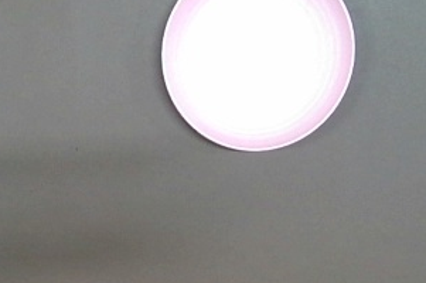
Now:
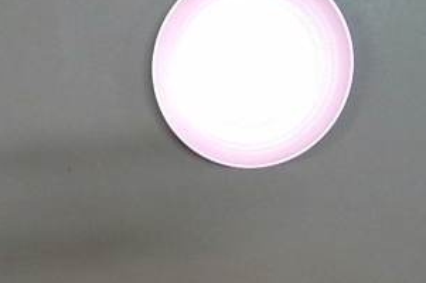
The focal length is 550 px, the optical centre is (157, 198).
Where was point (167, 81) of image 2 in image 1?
[175, 65]
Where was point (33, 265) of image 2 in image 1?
[38, 242]
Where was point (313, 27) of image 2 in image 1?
[317, 17]
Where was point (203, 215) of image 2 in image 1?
[205, 197]
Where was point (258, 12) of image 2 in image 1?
[264, 1]
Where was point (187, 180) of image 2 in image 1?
[191, 162]
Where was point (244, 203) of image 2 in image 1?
[245, 186]
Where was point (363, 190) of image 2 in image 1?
[359, 176]
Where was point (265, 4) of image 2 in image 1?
out of view
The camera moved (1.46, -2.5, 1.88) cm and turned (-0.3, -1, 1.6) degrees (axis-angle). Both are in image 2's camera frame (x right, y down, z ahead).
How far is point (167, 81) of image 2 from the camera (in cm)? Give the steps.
In image 1: (175, 65)
Lens distortion: small
With the camera's turn undone = (175, 65) rotated by (0.3, 1, -1.6) degrees = (181, 61)
Parallax in y = 61 − 81 = -20 px
Pixels from centre = 61 − 198 = -137 px
Depth = (focal length × move down − pixels from centre × move ahead) / parallax = (550 × (-2.5) − (-137) × 1.88) / (-20) = (-1375 − (-257.56)) / (-20) = -1117.44 / (-20) = 55.9 cm
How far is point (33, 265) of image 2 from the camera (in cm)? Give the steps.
In image 1: (38, 242)
Lens distortion: small
With the camera's turn undone = (38, 242) rotated by (0.3, 1, -1.6) degrees = (49, 242)
Parallax in y = 242 − 265 = -23 px
Pixels from centre = 242 − 198 = 44 px
Depth = (focal length × move down − pixels from centre × move ahead) / parallax = (550 × (-2.5) − 44 × 1.88) / (-23) = (-1375 − 82.72) / (-23) = -1457.72 / (-23) = 63.4 cm
